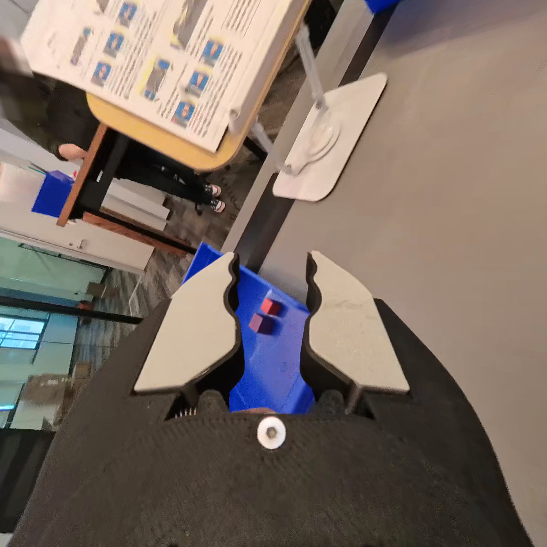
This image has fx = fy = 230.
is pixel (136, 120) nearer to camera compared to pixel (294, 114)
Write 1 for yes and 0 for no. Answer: 1
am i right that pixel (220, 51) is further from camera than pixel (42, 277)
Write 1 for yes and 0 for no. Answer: 0
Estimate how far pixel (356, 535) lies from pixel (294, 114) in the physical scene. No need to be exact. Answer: 64 cm.
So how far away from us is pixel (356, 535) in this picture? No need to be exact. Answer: 4 cm.
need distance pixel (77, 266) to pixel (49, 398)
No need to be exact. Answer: 247 cm.
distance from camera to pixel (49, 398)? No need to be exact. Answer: 417 cm.
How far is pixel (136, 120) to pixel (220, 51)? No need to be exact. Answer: 14 cm.
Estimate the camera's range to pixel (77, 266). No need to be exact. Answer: 461 cm.
